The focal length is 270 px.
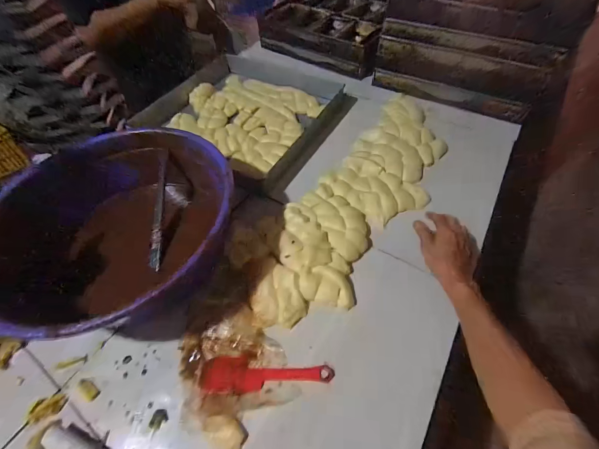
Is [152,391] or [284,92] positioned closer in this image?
[152,391]

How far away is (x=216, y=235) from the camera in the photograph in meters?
0.560

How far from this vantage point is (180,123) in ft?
2.561

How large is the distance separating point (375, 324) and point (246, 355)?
0.701ft

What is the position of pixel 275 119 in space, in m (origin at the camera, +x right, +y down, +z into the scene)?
(-0.069, -0.306, 0.801)

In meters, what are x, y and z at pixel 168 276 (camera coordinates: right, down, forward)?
(-0.242, 0.096, 0.507)

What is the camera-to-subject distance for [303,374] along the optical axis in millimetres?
434

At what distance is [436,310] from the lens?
0.400 metres

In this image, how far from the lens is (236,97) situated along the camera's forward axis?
0.872 metres

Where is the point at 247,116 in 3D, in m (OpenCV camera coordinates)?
(-0.156, -0.322, 0.818)

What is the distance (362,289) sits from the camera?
0.472 meters

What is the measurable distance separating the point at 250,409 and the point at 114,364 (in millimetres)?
240

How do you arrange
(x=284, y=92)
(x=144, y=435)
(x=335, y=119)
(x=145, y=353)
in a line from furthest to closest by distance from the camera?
(x=284, y=92), (x=335, y=119), (x=145, y=353), (x=144, y=435)

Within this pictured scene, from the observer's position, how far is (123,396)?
0.425 meters

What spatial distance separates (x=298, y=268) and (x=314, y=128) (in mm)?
389

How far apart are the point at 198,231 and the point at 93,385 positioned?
0.959 feet

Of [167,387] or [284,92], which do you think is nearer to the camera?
[167,387]

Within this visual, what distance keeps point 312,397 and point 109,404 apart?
311mm

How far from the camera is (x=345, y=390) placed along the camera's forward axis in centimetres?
41.1

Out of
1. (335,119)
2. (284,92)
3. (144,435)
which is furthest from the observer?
(284,92)

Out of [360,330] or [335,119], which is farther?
[335,119]

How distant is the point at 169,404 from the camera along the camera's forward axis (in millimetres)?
414

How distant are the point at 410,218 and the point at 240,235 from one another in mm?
344
